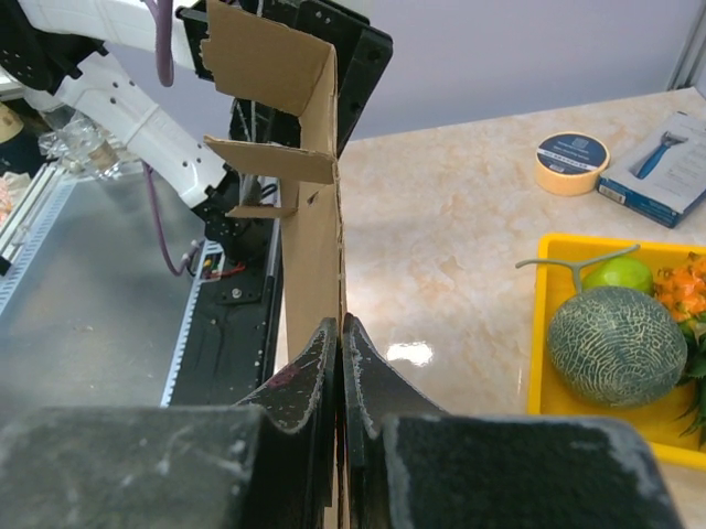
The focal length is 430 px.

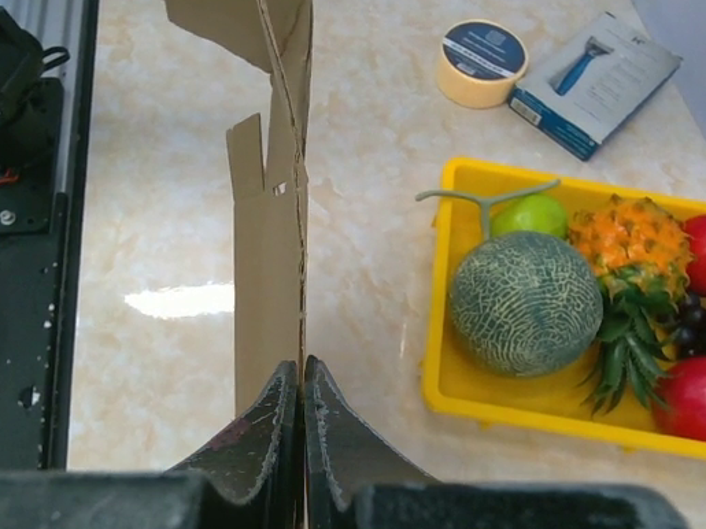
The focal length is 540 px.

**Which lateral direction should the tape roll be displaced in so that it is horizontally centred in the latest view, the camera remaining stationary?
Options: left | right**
left

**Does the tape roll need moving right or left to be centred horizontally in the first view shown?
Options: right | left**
left

